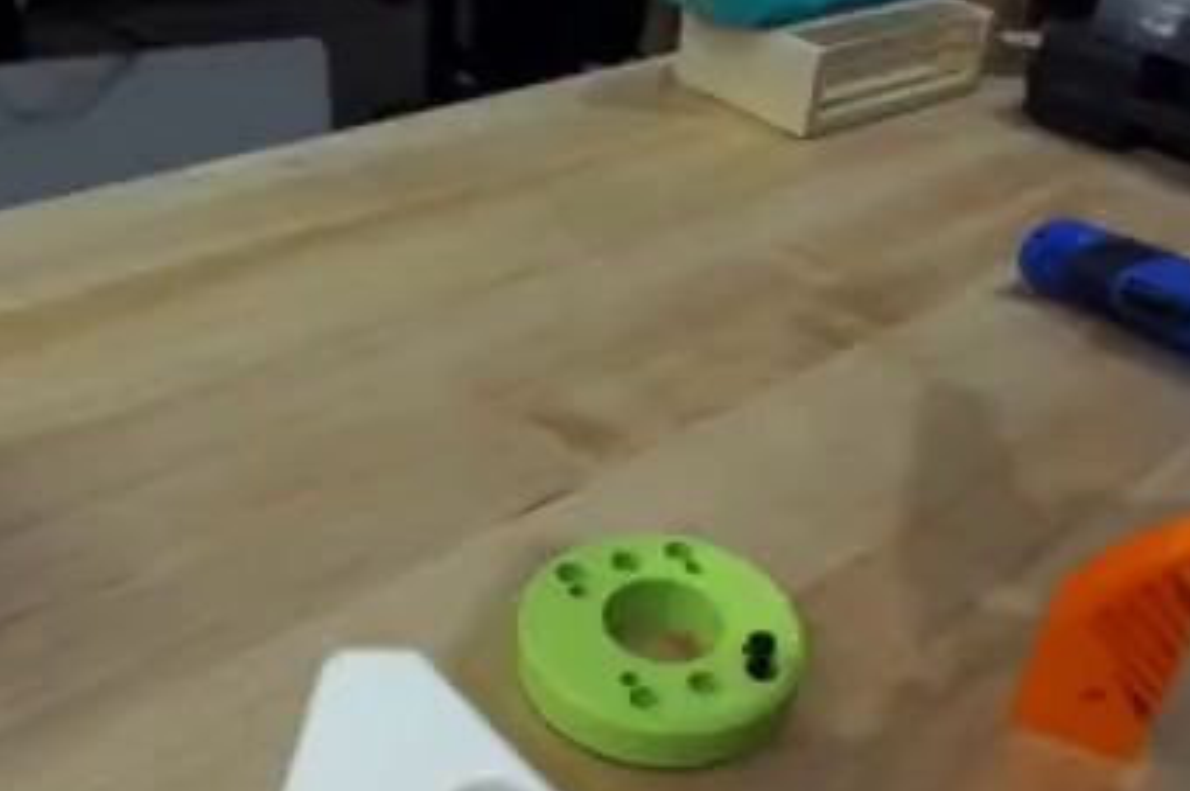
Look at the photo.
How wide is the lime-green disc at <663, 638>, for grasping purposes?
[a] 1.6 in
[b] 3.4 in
b
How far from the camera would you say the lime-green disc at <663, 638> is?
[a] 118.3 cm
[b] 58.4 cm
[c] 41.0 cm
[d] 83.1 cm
c
